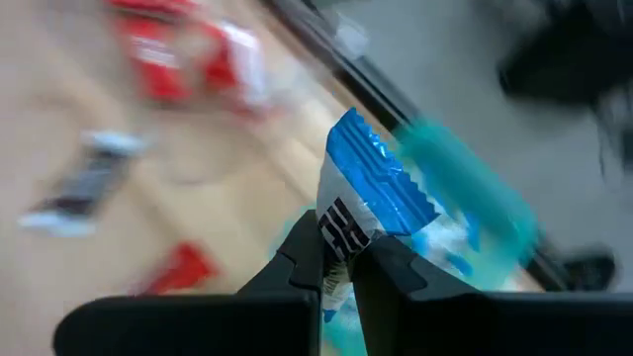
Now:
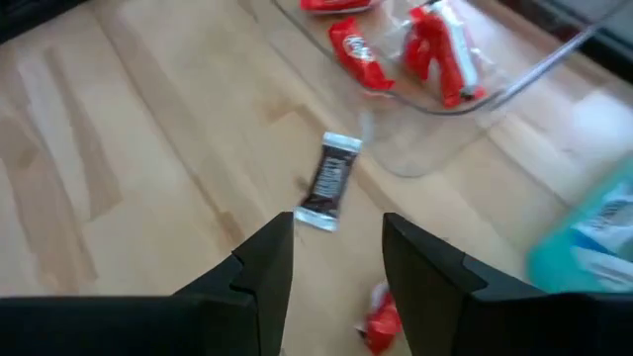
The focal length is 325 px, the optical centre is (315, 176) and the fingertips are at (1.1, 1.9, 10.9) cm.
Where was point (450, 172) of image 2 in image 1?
[231, 184]
